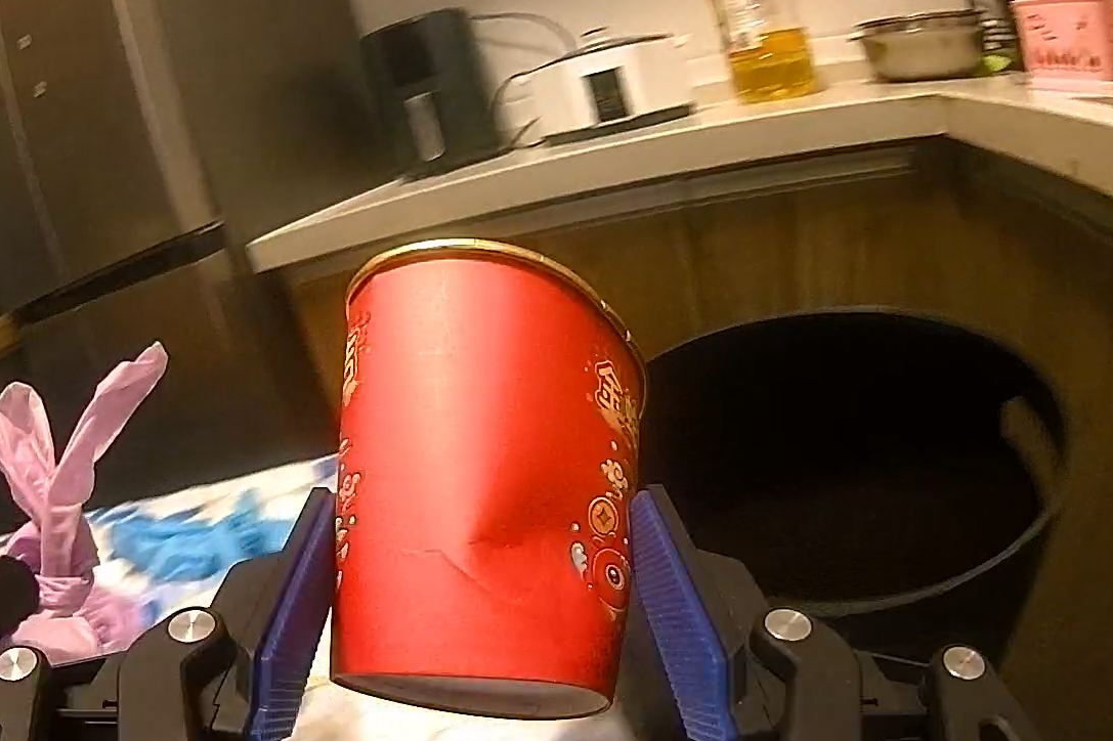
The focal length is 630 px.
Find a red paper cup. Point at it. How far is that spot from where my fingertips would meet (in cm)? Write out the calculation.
Where the fingertips would meet: at (492, 524), depth ≈ 12.9 cm
Red paper cup: at (493, 385), depth ≈ 11.1 cm
Ahead = object depth - fingertip depth = 11.1 - 12.9 = -1.8 cm
Right of the fingertips ≈ 0.0 cm
Down from the fingertips ≈ -3.0 cm
Distance = sqrt(ahead^2 + right^2 + down^2) = sqrt((-1.8)^2 + 0.0^2 + (-3.0)^2) = 3.5 cm
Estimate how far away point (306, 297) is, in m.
0.96
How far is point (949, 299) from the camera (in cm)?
64.3
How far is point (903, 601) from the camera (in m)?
0.14
